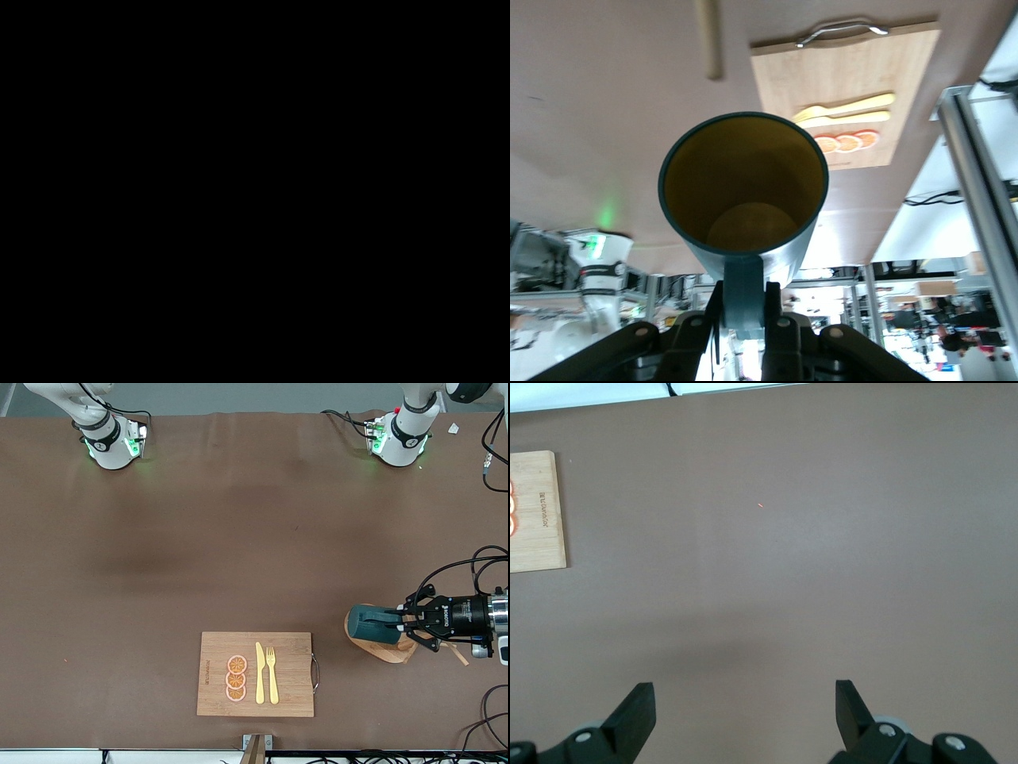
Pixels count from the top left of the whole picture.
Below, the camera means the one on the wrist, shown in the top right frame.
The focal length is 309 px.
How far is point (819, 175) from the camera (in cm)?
14.0
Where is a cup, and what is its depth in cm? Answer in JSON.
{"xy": [744, 194], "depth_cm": 19.7}
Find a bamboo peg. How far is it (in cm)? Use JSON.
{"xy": [709, 38], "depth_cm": 39.7}
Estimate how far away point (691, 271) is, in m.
1.659
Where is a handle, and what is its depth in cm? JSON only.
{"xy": [744, 298], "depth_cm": 12.2}
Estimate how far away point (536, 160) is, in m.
0.646
